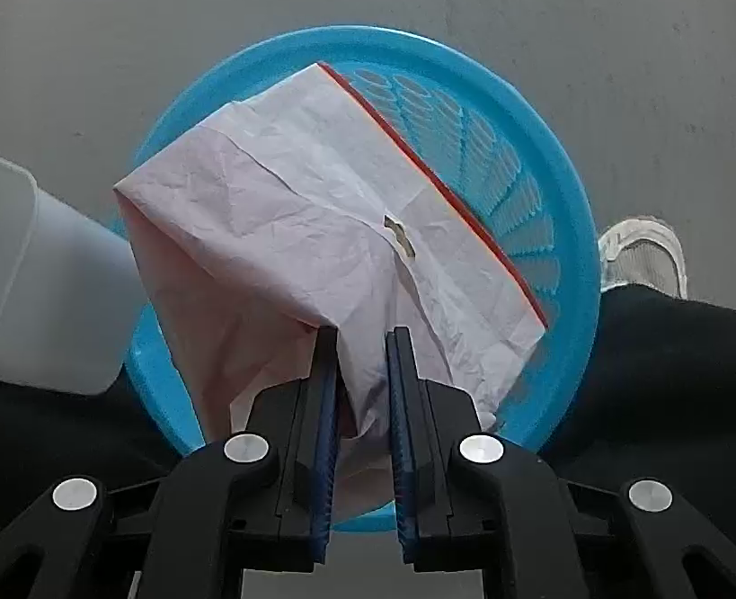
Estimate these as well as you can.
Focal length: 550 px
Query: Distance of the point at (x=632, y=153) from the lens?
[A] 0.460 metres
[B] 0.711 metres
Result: A
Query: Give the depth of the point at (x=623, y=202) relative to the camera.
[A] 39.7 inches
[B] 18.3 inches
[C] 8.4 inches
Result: B
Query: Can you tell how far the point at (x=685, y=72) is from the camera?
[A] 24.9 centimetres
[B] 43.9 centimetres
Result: B
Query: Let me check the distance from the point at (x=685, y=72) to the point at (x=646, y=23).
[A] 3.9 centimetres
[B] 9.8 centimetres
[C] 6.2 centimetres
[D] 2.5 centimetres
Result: C
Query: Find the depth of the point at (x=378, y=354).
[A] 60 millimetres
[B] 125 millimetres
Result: B
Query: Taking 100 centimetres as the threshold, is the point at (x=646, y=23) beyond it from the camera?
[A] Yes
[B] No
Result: B
